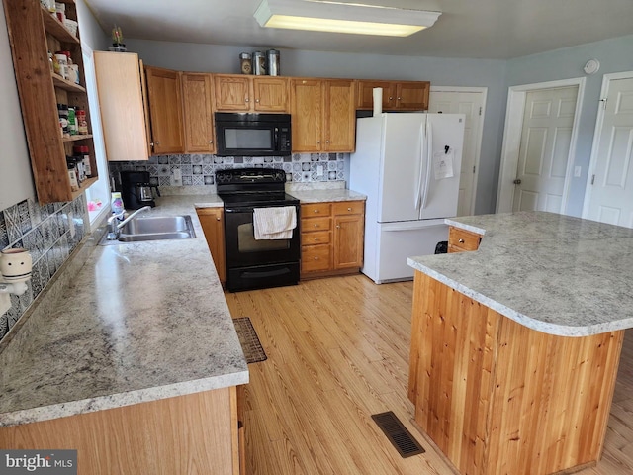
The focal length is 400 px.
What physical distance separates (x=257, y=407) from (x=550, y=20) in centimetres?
349

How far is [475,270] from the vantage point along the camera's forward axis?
173 centimetres

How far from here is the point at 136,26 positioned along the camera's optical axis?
3203 mm

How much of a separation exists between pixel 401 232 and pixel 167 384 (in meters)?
3.20

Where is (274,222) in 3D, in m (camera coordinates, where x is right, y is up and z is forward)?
(-0.39, 0.14, 3.73)

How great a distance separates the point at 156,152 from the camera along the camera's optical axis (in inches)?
136

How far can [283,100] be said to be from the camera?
3887 millimetres

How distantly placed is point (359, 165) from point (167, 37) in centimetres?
214

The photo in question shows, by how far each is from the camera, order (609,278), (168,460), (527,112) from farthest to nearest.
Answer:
(527,112)
(609,278)
(168,460)

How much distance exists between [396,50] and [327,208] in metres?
1.81

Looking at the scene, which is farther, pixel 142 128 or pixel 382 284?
pixel 382 284

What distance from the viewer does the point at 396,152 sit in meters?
3.72

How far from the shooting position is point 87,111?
2006 mm

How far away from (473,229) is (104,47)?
3323 millimetres

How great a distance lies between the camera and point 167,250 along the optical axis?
222 cm

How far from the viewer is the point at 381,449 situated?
1939mm

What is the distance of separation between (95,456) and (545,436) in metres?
1.68

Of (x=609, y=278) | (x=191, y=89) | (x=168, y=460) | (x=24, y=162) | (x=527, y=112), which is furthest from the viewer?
(x=527, y=112)

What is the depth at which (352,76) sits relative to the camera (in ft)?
14.2

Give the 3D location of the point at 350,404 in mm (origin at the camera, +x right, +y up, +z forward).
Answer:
(192, -936, 2264)

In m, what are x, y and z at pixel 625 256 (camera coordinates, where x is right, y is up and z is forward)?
(1.48, -0.09, 1.93)

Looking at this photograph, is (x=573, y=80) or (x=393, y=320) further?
(x=573, y=80)

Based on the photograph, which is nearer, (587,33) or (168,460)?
(168,460)
